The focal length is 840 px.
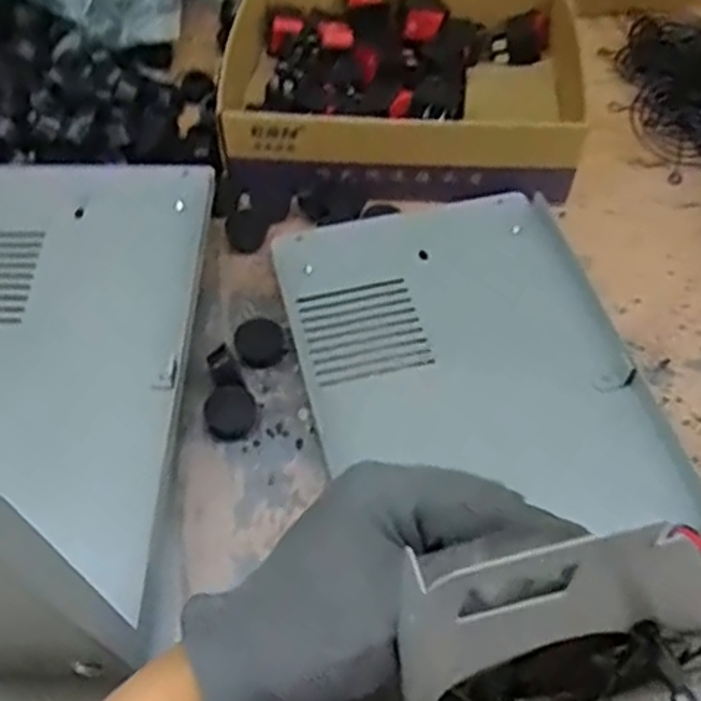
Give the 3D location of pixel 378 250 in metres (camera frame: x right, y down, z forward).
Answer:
(0.015, -0.055, 0.468)

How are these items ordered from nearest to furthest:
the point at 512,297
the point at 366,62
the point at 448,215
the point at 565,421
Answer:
the point at 565,421
the point at 512,297
the point at 448,215
the point at 366,62

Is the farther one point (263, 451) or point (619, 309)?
point (619, 309)

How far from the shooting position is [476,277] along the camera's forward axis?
17.64 inches

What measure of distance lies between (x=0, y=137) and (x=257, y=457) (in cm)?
25.9

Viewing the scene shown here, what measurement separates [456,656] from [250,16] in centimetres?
43.4

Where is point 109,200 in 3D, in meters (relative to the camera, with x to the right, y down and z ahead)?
(-0.132, -0.082, 0.462)

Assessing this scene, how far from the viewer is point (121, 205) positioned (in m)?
0.458

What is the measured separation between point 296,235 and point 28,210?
0.146 m

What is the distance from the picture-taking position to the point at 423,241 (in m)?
0.471

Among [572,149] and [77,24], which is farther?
[77,24]

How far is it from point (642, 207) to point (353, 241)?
0.572 ft

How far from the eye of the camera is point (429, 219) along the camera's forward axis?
0.483 meters

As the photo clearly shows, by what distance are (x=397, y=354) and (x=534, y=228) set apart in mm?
113

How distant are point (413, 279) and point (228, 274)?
10.5 centimetres

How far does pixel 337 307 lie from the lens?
44.3 centimetres

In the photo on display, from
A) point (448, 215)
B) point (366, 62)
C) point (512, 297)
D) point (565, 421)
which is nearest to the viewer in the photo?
point (565, 421)

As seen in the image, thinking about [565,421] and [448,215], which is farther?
[448,215]

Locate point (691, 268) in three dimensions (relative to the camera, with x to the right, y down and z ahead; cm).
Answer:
(18.8, -4.5, 46.9)

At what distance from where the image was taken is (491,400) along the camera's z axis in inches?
16.06

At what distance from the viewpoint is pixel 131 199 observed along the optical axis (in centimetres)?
45.9

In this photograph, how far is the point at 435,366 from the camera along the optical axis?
422 millimetres

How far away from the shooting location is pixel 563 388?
405 mm
